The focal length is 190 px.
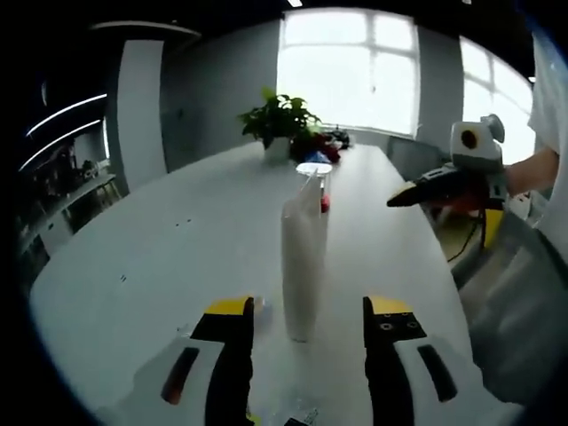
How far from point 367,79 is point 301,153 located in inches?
62.79

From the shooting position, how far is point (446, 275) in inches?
10.26

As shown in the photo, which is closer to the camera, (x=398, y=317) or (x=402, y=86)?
(x=398, y=317)

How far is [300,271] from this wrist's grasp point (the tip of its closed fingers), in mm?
33

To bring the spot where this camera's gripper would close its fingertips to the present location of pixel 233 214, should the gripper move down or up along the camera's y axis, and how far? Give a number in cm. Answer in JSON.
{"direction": "up", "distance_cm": 6.1}

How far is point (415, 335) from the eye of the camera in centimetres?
6.2

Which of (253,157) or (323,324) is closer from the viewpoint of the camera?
(323,324)

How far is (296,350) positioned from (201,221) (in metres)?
0.367

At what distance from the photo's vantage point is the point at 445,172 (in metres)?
0.195

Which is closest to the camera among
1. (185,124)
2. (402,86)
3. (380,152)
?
(380,152)

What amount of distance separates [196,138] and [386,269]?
3003mm

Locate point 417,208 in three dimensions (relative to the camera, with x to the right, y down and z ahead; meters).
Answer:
(0.346, -0.032, 0.490)

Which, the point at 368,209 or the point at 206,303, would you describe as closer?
the point at 206,303

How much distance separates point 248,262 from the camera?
0.304m

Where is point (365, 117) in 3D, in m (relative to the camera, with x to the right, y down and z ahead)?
(0.721, -1.167, 1.858)

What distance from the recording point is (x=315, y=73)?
5.631 feet

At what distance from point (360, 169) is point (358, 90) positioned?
1.560 meters

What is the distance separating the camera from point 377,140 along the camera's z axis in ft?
6.294

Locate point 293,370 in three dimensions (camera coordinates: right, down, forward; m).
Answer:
(-0.010, 0.165, 0.155)

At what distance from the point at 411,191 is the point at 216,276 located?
0.313 metres

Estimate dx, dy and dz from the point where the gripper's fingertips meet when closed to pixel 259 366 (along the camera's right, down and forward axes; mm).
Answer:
(-45, 113, 31)

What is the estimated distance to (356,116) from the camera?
1881mm

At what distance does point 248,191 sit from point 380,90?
202.6cm

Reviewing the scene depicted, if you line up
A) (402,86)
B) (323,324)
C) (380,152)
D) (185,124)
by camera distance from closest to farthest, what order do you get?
(323,324) < (380,152) < (402,86) < (185,124)

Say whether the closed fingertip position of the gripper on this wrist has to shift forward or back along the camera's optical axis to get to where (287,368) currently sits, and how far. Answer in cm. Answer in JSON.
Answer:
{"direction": "forward", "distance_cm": 3.2}

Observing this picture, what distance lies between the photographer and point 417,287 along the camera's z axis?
25.0cm

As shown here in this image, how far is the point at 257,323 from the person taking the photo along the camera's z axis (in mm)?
207
